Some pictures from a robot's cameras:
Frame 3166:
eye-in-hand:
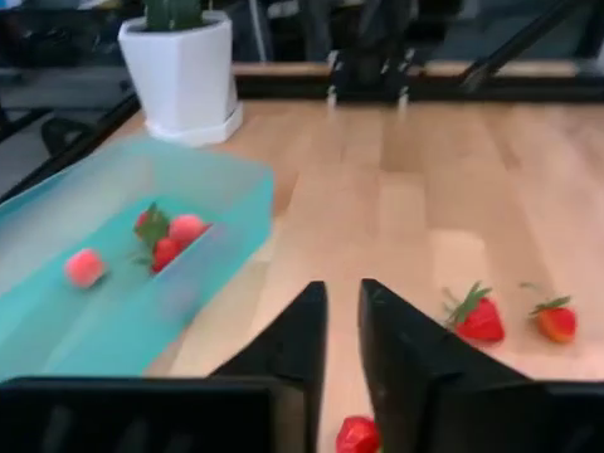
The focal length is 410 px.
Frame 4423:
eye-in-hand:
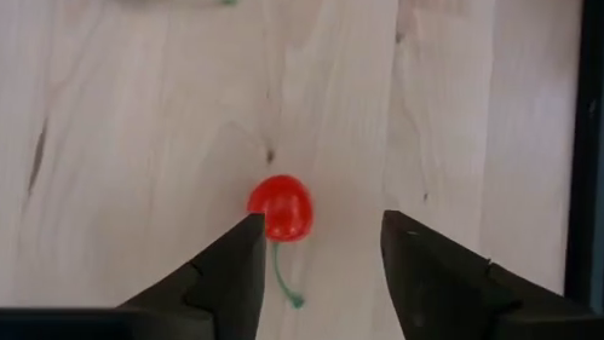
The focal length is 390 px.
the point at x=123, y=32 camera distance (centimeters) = 14.9
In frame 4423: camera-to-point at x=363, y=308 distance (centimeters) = 17.3
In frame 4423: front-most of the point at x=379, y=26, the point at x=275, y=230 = point at x=275, y=230
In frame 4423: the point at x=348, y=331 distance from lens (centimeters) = 17.1
